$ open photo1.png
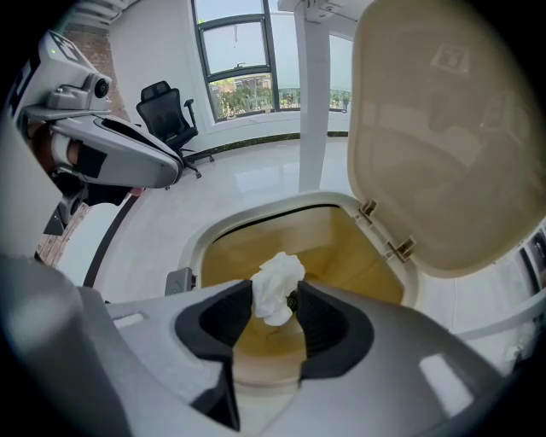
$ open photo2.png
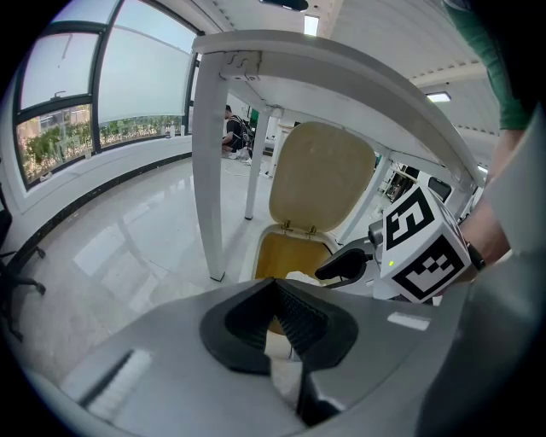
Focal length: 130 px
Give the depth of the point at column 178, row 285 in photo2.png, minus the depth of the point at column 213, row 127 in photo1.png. -1.0 meters
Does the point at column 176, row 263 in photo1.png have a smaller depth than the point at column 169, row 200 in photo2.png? yep
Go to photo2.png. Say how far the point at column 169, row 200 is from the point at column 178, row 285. 0.8 meters
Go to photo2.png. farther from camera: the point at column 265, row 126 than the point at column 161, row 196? nope
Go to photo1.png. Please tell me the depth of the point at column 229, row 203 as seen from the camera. 0.9 meters
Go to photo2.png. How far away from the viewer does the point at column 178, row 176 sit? 1.4 meters
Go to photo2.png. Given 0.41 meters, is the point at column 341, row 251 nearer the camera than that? yep
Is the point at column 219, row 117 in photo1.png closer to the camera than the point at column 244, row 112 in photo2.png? yep
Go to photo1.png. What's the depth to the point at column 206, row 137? 1.5 meters
